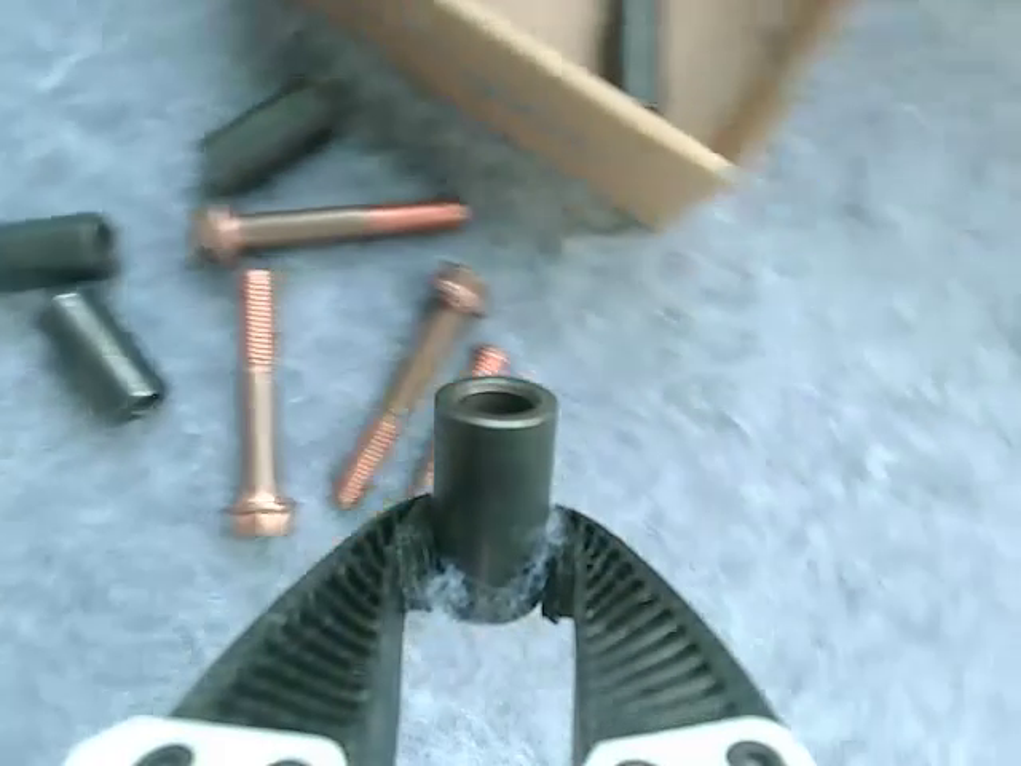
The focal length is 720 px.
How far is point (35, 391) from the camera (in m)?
0.20
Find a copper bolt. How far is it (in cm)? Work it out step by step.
Pixel: (458, 302)
Edge pixels: (359, 500), (470, 269)
Apparent size = √((470 − 359)² + (500 − 269)²) = 256 px
Physical size ≈ 7.2 cm
Distance = focal length × physical size / apparent size = 720 × 7.2 / 256 = 20.2 cm
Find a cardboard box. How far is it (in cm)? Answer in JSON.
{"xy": [516, 63], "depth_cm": 17.0}
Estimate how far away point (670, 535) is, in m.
0.22
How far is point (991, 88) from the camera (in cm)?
23.4
